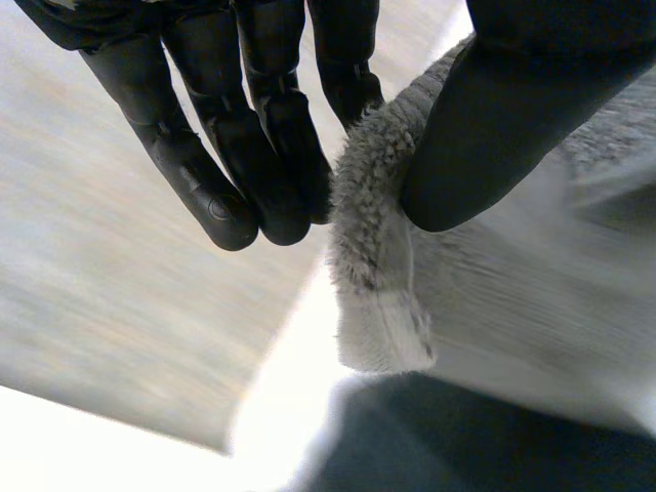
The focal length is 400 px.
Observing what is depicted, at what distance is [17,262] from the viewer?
0.455 meters

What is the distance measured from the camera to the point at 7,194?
44.1 centimetres

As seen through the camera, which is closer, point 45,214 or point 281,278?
point 45,214

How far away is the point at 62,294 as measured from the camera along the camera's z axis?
0.476 m

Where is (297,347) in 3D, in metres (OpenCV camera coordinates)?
(-0.044, 0.138, 0.563)

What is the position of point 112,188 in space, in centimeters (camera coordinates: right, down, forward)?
(-25.9, -7.3, 47.7)

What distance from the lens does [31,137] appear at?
440 mm

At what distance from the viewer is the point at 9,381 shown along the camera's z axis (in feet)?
1.556

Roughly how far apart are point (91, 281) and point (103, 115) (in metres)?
0.197

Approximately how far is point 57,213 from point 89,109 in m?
0.126

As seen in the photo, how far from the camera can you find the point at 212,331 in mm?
550

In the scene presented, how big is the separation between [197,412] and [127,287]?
0.201 m

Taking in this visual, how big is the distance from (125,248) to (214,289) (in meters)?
0.122

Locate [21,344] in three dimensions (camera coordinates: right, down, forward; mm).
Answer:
(-364, 113, 471)

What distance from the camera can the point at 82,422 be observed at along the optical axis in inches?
19.74

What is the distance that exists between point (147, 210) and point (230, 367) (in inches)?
9.52

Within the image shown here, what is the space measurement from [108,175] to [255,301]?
0.245 m

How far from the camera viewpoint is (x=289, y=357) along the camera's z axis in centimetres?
56.6

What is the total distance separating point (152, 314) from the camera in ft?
1.697
